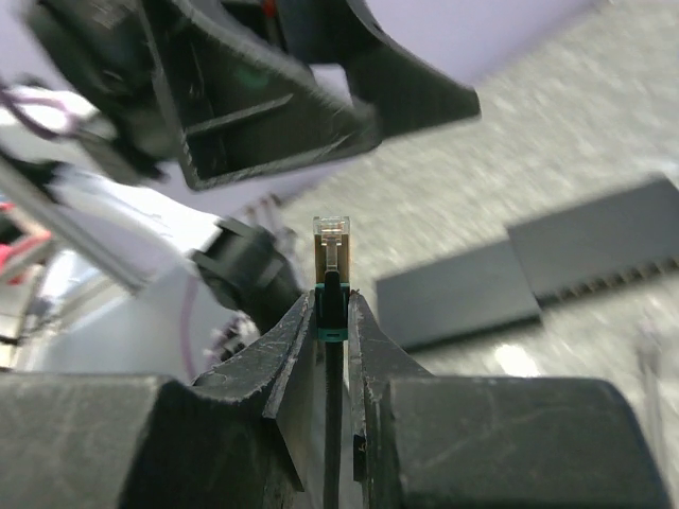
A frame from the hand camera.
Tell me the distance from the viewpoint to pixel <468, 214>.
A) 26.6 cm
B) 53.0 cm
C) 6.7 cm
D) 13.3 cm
B) 53.0 cm
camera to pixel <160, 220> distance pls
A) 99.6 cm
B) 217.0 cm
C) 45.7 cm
C) 45.7 cm
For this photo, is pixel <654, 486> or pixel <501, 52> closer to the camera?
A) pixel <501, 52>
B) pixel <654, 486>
B) pixel <654, 486>
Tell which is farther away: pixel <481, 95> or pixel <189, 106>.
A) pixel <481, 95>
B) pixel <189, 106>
A) pixel <481, 95>
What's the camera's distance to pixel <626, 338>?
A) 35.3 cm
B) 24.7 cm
A) 35.3 cm
